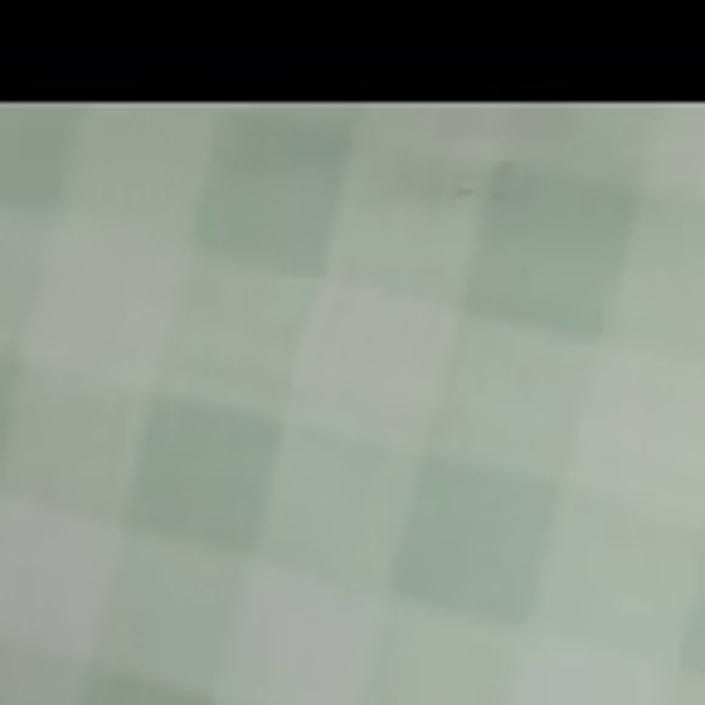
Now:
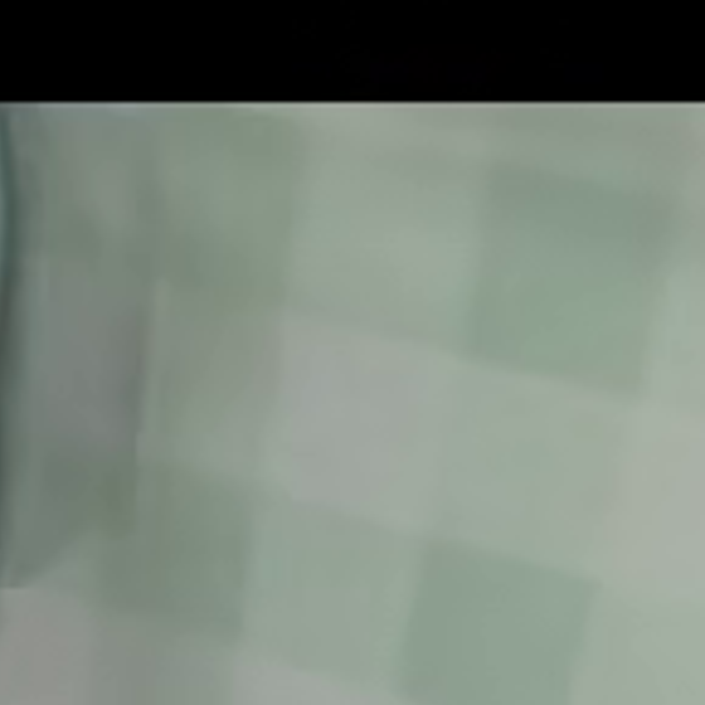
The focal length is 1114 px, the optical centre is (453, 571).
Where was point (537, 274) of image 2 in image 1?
[472, 515]
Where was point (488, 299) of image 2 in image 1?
[433, 532]
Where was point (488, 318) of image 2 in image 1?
[433, 547]
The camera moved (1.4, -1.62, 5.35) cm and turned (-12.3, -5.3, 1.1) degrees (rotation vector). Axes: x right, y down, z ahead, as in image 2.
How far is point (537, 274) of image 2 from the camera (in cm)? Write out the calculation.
Match in image 1: (472, 515)
Lens distortion: small
Corrected for the turn = (472, 515) rotated by (12.3, 5.3, -1.1) degrees = (575, 266)
Disparity in x = 575 - 537 = 38 px
Pixels from centre = 575 - 453 = 122 px
Depth = (focal length * move right - pixels from centre * move ahead) / disparity = (1114 * 1.4 - 122 * 5.35) / 38 = (1559.6 - 652.7) / 38 = 906.9 / 38 = 23.9 cm
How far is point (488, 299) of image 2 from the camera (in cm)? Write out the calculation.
Match in image 1: (433, 532)
Lens distortion: small
Corrected for the turn = (433, 532) rotated by (12.3, 5.3, -1.1) degrees = (534, 286)
Disparity in x = 534 - 488 = 46 px
Pixels from centre = 534 - 453 = 81 px
Depth = (focal length * move right - pixels from centre * move ahead) / disparity = (1114 * 1.4 - 81 * 5.35) / 46 = (1559.6 - 433.35) / 46 = 1126.25 / 46 = 24.5 cm
